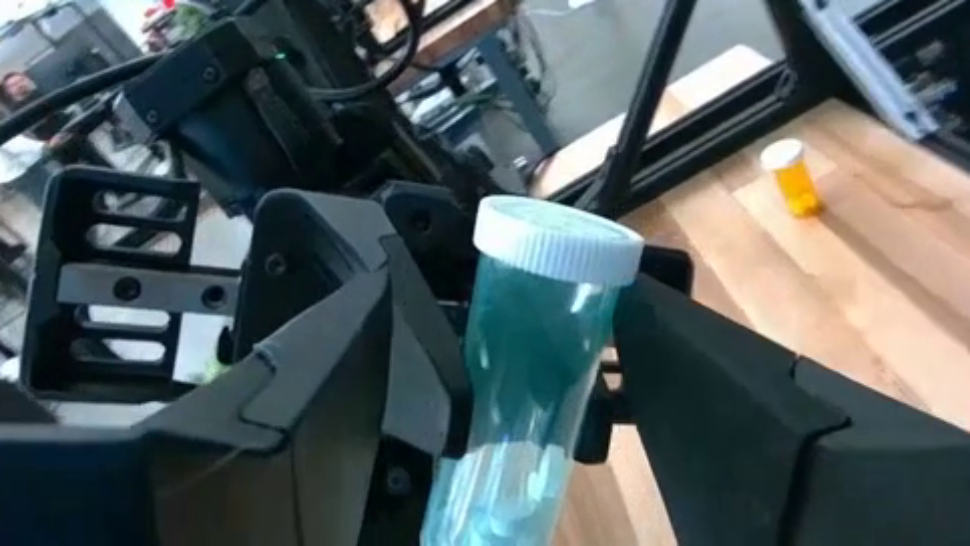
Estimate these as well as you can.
Input: In the end effector's frame, what displacement reaches the green translucent medicine bottle at (561, 255)?
Output: right by 5 mm; up by 14 mm; back by 10 mm
Input: How far is the yellow medicine bottle at (784, 153) from the end effector fingertips?
[1] 954 mm
[2] 442 mm
Output: [2] 442 mm
